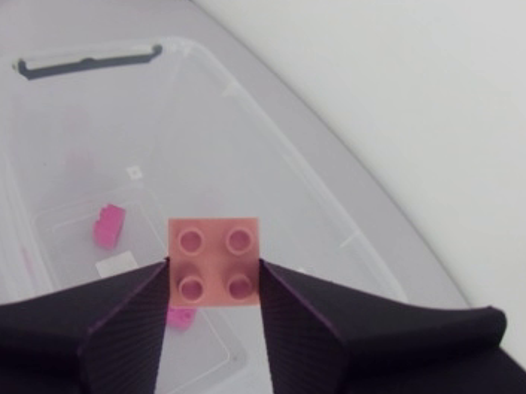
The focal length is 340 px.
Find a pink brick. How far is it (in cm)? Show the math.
Position in the image: (213, 244)
Edges: (213, 220), (215, 305)
Apparent span = √((215 - 213)² + (305 - 220)²) = 85 px
Physical span ≈ 2.8 cm
Distance from the camera = focal length × physical span / apparent span = 340 × 2.8 / 85 = 11.2 cm
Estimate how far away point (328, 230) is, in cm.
21.2
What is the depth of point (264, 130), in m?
0.238
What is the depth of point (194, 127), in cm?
29.2
